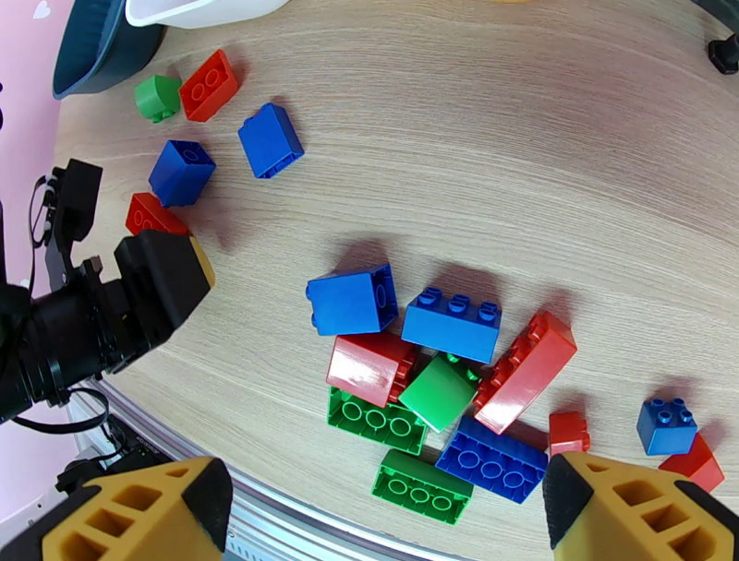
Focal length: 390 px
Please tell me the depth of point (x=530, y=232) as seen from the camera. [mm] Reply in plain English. Point (x=530, y=232) sits 196 millimeters from the camera.
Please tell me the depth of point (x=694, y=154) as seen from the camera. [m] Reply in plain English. Measured from the camera, point (x=694, y=154) is 0.150 meters away.
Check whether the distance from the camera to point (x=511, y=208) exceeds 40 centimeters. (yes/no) No.
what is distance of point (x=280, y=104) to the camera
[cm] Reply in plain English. Point (x=280, y=104) sits 22.9 centimeters from the camera.
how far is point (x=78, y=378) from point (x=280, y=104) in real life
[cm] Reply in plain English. Between point (x=280, y=104) and point (x=78, y=378), the distance is 21.3 centimeters.
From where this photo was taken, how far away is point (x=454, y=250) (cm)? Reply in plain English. The range from the camera to point (x=454, y=250) is 21.2 centimeters.
